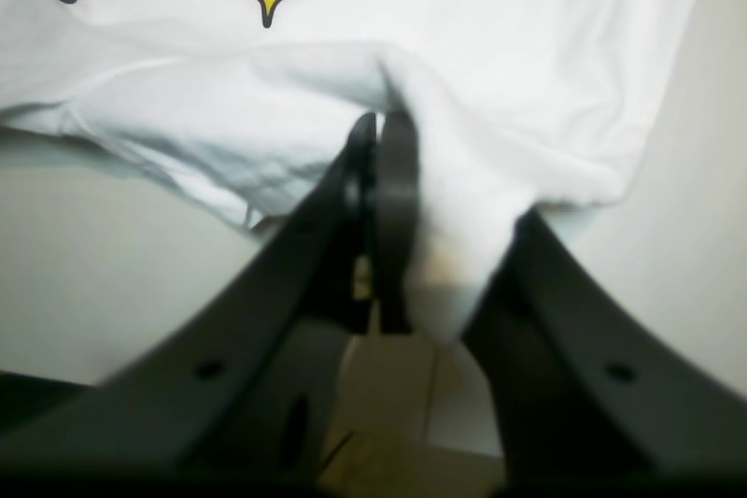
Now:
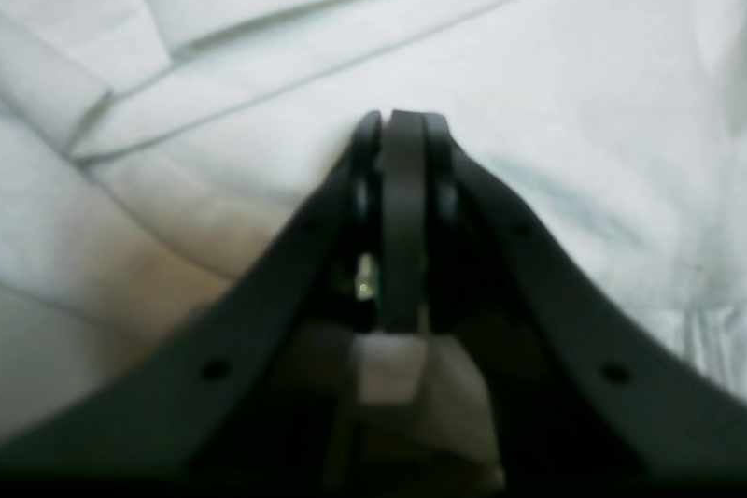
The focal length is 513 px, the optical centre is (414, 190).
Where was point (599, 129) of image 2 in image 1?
[470, 10]
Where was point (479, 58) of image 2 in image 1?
out of view
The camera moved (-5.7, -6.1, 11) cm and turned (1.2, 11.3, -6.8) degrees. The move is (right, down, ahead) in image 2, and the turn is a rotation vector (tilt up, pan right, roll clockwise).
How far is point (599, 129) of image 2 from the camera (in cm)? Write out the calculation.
Match in image 1: (470, 10)
Lens distortion: small
Corrected for the turn = (470, 10) rotated by (-1.2, -11.3, 6.8) degrees = (389, 25)
Disparity in x = 389 - 599 = -210 px
Pixels from centre = 389 - 414 = -25 px
Depth = (focal length * move right - pixels from centre * move ahead) / disparity = (513 * (-5.7) - (-25) * 11) / (-210) = (-2924.1 - (-275)) / (-210) = -2649.1 / (-210) = 12.6 cm
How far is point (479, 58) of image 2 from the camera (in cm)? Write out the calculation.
Match in image 1: out of view, so can't triangulate
Depth by eye ~ 12.5 cm
